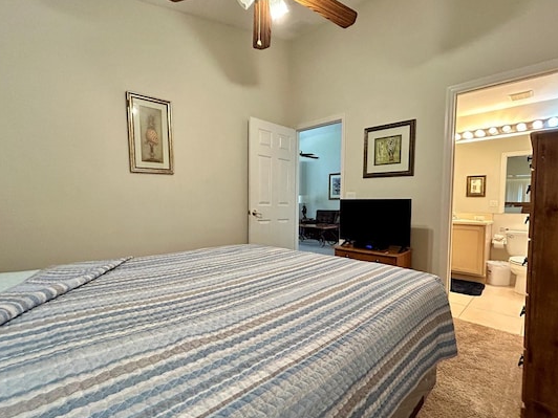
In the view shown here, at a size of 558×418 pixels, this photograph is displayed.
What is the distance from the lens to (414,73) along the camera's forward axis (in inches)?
105

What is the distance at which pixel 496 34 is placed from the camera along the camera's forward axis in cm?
217

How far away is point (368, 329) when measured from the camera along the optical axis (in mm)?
767

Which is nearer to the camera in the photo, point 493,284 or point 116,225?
point 116,225

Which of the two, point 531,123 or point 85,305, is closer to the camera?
point 85,305

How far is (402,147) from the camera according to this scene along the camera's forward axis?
2.76m

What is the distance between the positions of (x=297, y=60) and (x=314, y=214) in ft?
16.9

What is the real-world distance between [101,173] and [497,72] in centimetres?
355

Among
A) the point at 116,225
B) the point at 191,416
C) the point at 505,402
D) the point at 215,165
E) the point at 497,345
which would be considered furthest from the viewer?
the point at 215,165

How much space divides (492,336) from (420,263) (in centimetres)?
81

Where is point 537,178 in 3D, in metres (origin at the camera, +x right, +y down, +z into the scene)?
(1.20, -0.14, 1.18)

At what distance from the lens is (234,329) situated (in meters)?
0.74

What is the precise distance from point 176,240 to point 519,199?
4.34 meters

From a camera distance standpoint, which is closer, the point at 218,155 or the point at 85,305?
the point at 85,305

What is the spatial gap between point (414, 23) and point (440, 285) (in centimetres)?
269

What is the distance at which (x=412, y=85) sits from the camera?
2684 mm

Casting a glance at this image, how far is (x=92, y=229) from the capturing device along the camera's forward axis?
2.50 m

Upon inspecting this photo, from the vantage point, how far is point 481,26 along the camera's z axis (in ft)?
7.36

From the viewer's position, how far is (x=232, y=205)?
11.0ft

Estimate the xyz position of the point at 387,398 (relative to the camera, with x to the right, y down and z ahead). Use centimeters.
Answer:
(32, 55, 75)

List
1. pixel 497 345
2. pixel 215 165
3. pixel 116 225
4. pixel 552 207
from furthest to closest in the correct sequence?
pixel 215 165 > pixel 116 225 > pixel 497 345 > pixel 552 207

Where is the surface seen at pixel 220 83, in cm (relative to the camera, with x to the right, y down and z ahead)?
(-67, -147, 322)

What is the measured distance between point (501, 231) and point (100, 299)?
4.53m
